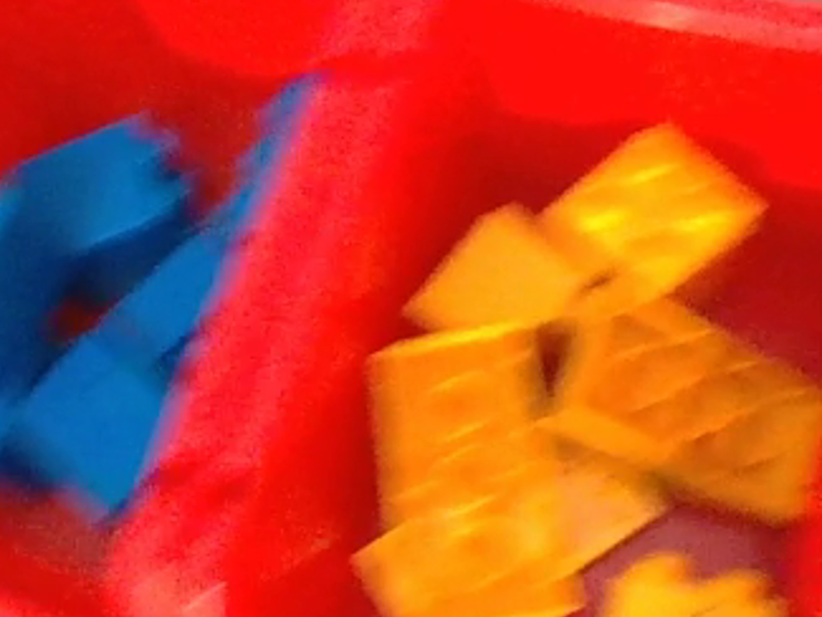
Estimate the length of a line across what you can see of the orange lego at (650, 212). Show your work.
True span ≈ 3.2 cm
Opposite edges: (606, 160), (698, 268)
Span in the image = √((698 − 606)² + (268 − 160)²) = 142 px
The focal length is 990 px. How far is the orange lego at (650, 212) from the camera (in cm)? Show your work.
Depth = focal length × true span / span in the image = 990 × 3.2 / 142 = 22.3 cm
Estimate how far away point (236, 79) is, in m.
0.27
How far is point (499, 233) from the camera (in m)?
0.23
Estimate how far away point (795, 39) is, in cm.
18.8
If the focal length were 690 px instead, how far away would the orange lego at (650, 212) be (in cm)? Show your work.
Depth = focal length × true span / span in the image = 690 × 3.2 / 142 = 15.5 cm
